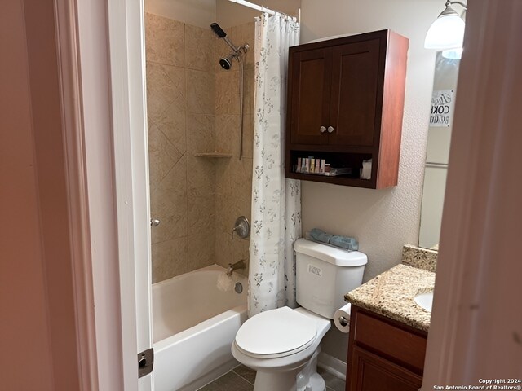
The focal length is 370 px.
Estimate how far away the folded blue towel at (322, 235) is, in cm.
217.0
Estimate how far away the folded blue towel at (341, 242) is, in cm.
206.2
